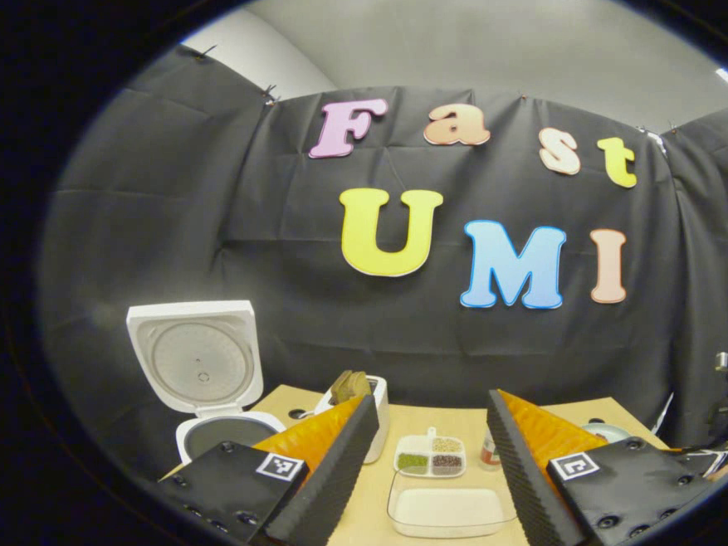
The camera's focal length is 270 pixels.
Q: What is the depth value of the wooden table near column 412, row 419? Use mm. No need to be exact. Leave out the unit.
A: 700
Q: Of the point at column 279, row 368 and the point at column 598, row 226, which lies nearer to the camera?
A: point at column 598, row 226
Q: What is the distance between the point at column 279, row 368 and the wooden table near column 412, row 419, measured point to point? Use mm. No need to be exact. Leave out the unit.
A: 625
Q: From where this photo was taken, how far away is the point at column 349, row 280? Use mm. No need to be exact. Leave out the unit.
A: 967
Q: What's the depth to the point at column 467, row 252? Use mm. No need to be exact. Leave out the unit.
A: 856
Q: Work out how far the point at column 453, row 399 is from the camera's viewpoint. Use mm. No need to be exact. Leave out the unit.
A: 862
